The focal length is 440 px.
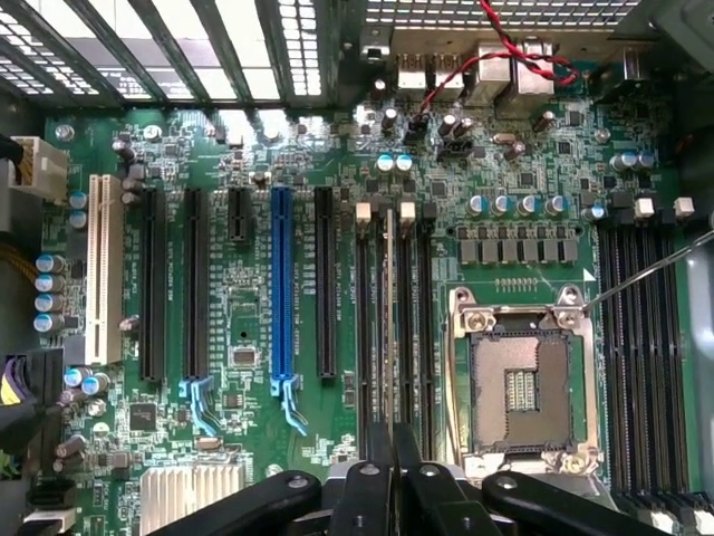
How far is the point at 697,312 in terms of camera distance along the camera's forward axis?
0.223 m

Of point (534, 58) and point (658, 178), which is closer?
point (534, 58)

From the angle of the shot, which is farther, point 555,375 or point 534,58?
point 555,375

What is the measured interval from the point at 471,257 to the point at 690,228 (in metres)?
0.117

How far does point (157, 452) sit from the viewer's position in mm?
207

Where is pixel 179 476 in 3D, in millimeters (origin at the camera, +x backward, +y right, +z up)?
(-201, -82, -94)

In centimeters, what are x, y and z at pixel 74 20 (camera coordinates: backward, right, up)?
(-15.3, -9.9, 8.9)

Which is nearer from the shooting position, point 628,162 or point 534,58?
point 534,58

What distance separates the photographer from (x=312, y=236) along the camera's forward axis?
21.8cm

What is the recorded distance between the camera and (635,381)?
217 mm

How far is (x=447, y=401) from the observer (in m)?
0.215

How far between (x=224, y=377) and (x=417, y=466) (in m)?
0.131

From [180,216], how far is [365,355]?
0.114 meters

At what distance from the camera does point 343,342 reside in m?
0.215

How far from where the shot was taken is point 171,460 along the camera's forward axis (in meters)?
0.207

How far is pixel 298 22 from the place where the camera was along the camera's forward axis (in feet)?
0.508

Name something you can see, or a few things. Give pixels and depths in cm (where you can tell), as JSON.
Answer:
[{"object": "large green motherboard", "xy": [245, 312], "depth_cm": 21.4}, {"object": "ram", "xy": [391, 312]}, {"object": "square metal processor socket", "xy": [522, 384], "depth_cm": 21.7}]

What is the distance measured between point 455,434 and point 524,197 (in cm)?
12.4
